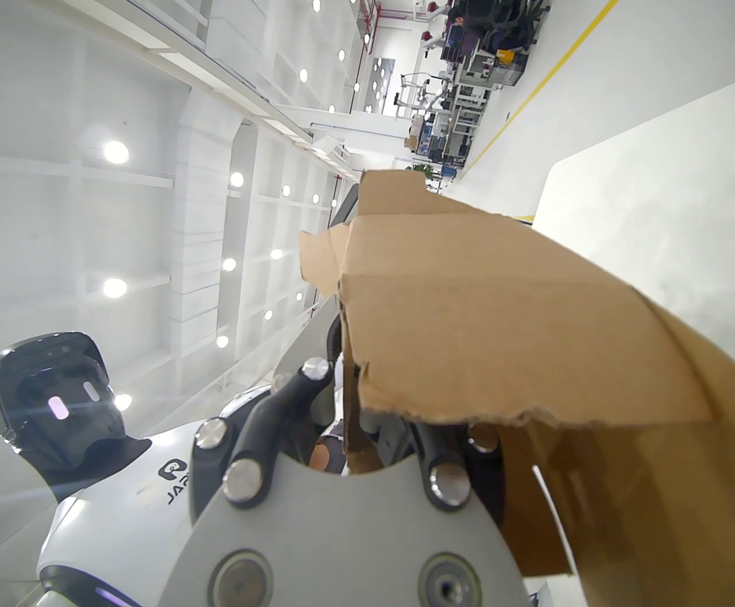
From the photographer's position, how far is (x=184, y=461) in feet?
1.198

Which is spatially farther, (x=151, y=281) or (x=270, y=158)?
(x=270, y=158)

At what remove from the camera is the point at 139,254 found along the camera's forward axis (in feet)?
12.083

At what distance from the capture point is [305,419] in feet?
0.255

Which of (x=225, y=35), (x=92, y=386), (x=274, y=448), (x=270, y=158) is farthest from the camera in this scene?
(x=270, y=158)

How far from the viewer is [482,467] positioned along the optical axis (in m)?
0.063

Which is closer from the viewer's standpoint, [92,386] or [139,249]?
[92,386]

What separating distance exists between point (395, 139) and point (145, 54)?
391.2 centimetres

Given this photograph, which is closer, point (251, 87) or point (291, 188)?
point (251, 87)

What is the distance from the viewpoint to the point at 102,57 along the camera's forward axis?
270.5cm

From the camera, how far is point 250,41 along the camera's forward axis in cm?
398.1

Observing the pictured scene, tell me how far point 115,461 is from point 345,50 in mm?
8105

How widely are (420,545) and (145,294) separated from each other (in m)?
4.925

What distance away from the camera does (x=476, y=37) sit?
261.8cm

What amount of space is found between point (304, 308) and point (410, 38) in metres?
6.940

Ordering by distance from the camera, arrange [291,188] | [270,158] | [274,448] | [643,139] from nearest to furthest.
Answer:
[274,448], [643,139], [270,158], [291,188]

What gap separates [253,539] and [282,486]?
0.011 metres

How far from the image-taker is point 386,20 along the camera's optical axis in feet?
19.622

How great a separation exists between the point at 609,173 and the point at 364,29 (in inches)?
328.43

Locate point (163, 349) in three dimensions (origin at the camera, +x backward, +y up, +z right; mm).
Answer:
(-4242, -1033, -3108)

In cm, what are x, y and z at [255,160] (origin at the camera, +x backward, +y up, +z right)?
(-496.2, 229.5, -187.9)

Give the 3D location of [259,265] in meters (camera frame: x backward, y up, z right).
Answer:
(-5.658, 0.405, -2.058)

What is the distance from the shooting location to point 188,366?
4564mm
